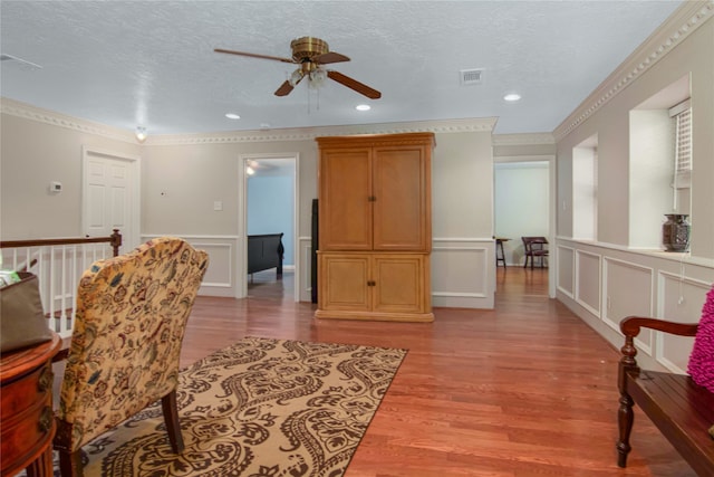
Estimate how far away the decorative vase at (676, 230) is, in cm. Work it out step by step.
Edges: (676, 213), (676, 252)
Physical size: about 27.6 cm
Apparent size = 252 - 213 = 39 px
Focal length: about 390 px
Distance = focal length * physical size / apparent size = 390 * 27.6 / 39 = 276.0 cm
